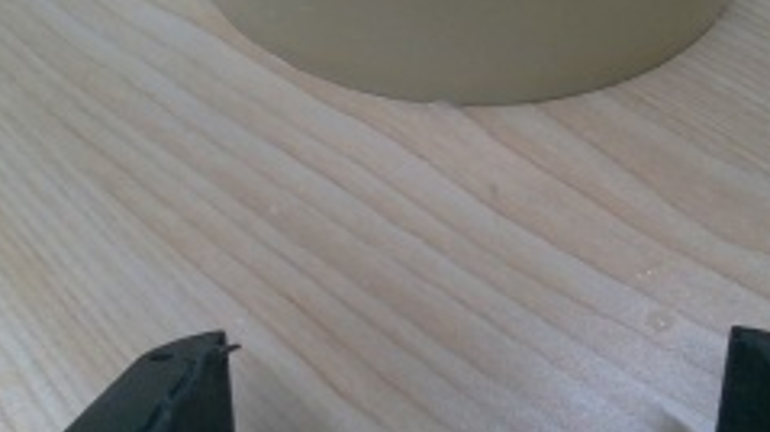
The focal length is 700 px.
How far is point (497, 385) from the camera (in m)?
0.112
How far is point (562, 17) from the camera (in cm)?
12.5
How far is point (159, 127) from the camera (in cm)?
14.0
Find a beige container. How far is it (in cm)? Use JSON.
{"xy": [478, 20], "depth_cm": 12.5}
